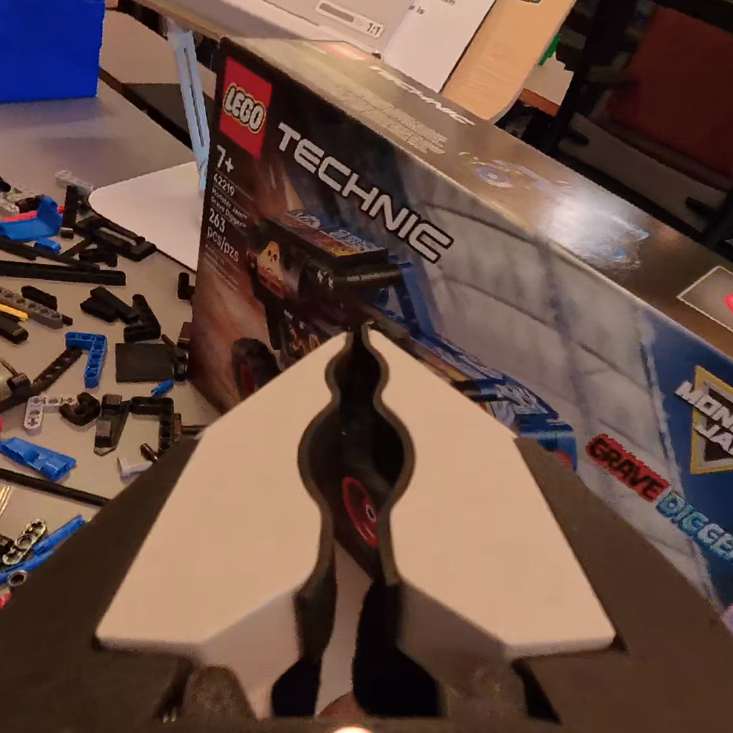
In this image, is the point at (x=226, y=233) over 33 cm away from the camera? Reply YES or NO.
NO
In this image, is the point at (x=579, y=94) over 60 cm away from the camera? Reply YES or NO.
YES
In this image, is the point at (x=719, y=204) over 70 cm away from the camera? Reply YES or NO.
YES
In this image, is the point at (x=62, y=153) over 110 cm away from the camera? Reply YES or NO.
NO
